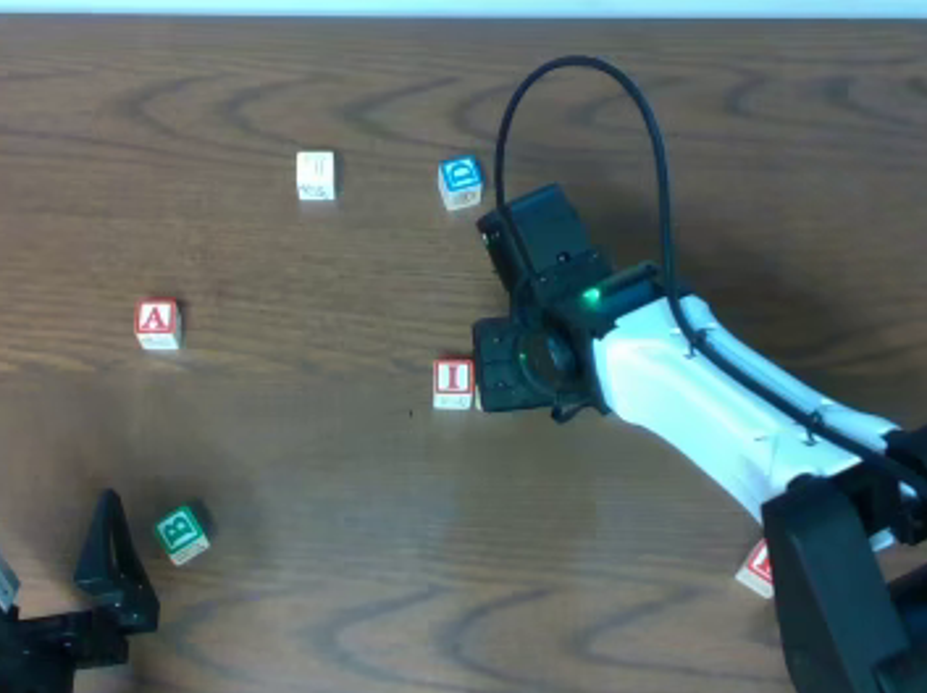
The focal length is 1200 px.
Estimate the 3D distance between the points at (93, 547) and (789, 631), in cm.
39.3
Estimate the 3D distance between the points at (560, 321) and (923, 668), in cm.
27.4
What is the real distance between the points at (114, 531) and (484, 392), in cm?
26.8
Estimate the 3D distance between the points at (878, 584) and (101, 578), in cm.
41.4
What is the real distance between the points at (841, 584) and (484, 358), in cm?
39.5
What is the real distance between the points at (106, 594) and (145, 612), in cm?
3.1
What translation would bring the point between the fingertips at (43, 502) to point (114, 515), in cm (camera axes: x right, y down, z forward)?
4.8, 0.7, -1.4
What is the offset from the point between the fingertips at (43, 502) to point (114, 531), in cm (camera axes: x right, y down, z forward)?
4.8, 1.7, -1.5
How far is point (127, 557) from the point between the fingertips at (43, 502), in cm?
6.8
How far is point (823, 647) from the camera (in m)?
0.498
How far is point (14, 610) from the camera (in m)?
0.697
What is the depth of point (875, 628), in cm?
48.5
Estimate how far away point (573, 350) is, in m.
0.667
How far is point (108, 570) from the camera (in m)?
0.680
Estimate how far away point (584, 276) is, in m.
0.721
